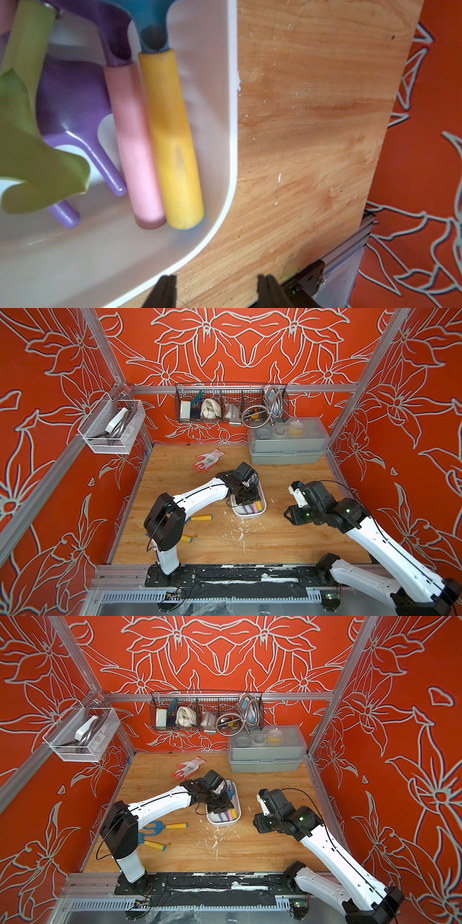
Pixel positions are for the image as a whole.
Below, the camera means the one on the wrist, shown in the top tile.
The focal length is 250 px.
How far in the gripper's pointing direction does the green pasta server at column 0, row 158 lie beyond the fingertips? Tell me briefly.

Around 0.023 metres to go.

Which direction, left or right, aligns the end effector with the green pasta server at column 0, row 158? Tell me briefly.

I'm going with left.

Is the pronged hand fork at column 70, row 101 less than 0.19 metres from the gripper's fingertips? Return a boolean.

true

